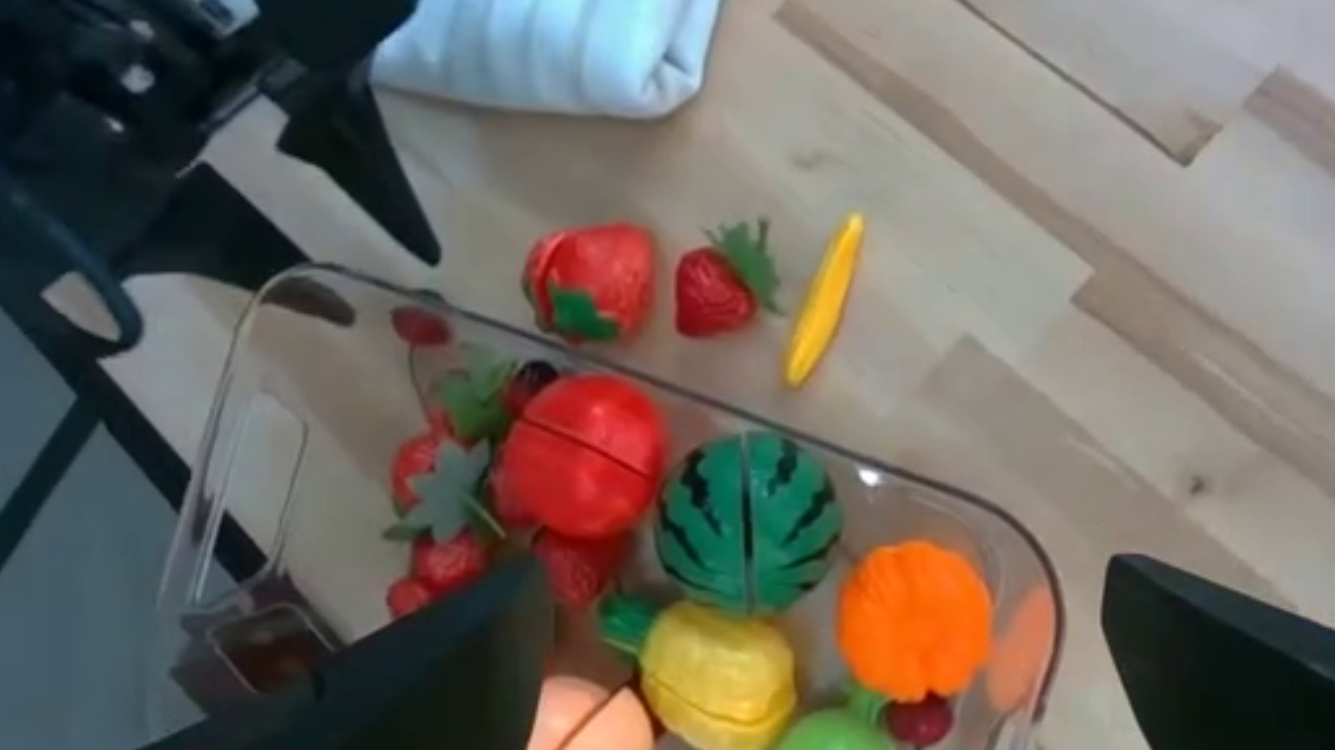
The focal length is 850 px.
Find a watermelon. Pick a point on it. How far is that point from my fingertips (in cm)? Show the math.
Where the fingertips would meet: pixel (856, 591), depth ~ 10.9 cm
Watermelon: pixel (753, 523), depth ~ 26.1 cm
Forward = object depth - fingertip depth = 26.1 - 10.9 = 15.2 cm
Right of the fingertips ~ -1.7 cm
Down from the fingertips ~ 0.5 cm
Distance = sqrt(forward**2 + right**2 + down**2) = sqrt(15.2**2 + (-1.7)**2 + 0.5**2) = 15.3 cm
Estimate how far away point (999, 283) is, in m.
0.302
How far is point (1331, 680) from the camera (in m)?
0.071
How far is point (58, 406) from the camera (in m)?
1.520
